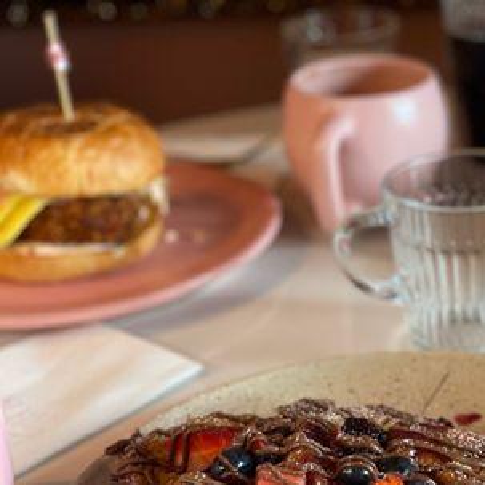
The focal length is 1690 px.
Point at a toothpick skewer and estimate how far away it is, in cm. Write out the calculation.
Pixel: (58, 63)
Opposite edges: (48, 12), (69, 120)
Apparent span = √((69 - 48)² + (120 - 12)²) = 110 px
True span ≈ 6.4 cm
Distance = focal length × true span / apparent span = 1690 × 6.4 / 110 = 98.3 cm
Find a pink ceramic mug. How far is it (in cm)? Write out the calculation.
Pixel: (359, 127)
Opposite edges: (301, 183), (423, 63)
Apparent span = √((423 - 301)² + (183 - 63)²) = 171 px
True span ≈ 10.2 cm
Distance = focal length × true span / apparent span = 1690 × 10.2 / 171 = 100.8 cm
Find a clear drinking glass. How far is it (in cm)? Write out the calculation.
Pixel: (460, 247)
Opposite edges: (458, 349), (460, 151)
Apparent span = √((460 - 458)² + (349 - 151)²) = 198 px
True span ≈ 10.6 cm
Distance = focal length × true span / apparent span = 1690 × 10.6 / 198 = 90.5 cm
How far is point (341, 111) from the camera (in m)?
0.991
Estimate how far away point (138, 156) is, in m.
0.995
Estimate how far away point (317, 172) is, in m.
0.992
